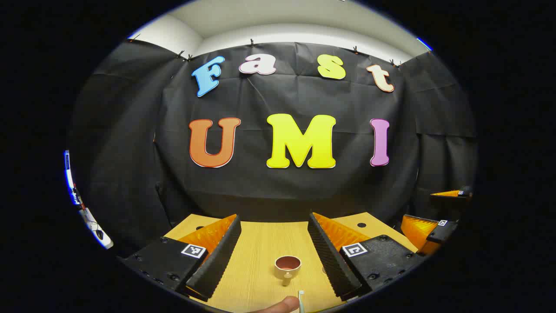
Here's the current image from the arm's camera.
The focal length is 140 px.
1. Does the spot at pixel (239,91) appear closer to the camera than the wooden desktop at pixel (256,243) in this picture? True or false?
false
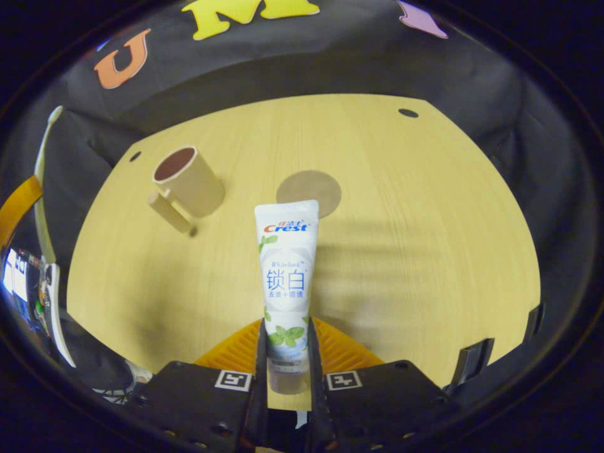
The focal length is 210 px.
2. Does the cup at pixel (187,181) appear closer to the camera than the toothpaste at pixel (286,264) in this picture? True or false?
false
